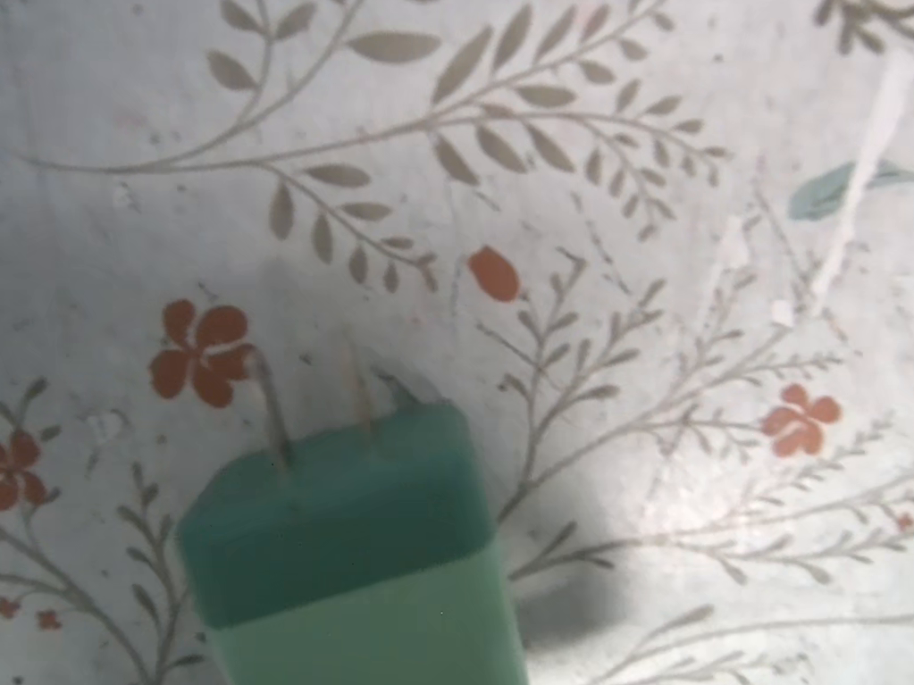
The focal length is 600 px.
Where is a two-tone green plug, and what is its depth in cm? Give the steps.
Pixel: (360, 603)
Edge pixels: (196, 610), (491, 518)
Size in the image = √((491 − 196)² + (610 − 518)²) = 309 px
Actual size ≈ 4.0 cm
Distance from the camera = focal length × actual size ÷ size in the image = 600 × 4.0 ÷ 309 = 7.8 cm
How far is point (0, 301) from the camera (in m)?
0.09
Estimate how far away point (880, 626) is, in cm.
12.4
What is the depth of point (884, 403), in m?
0.11
